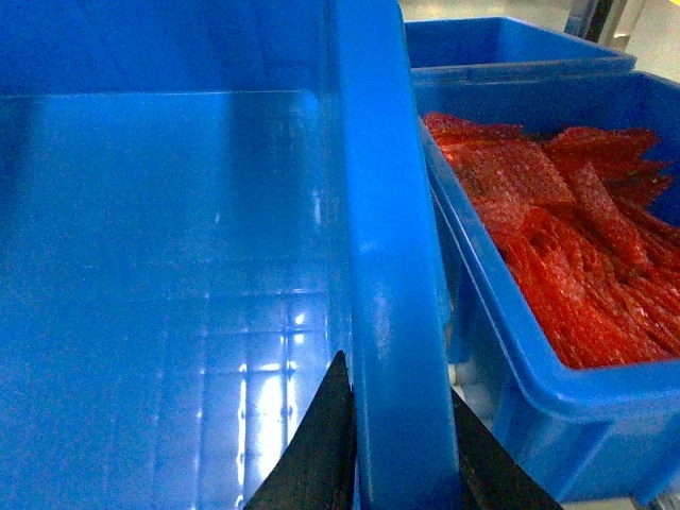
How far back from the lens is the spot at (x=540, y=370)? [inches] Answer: 7.5 in
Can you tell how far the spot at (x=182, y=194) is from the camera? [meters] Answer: 0.262 m
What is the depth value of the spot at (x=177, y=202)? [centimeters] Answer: 25.9 cm
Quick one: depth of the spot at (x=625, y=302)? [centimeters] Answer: 36.1 cm
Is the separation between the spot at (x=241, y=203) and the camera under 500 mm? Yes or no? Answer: Yes
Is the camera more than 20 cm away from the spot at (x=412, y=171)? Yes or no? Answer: No
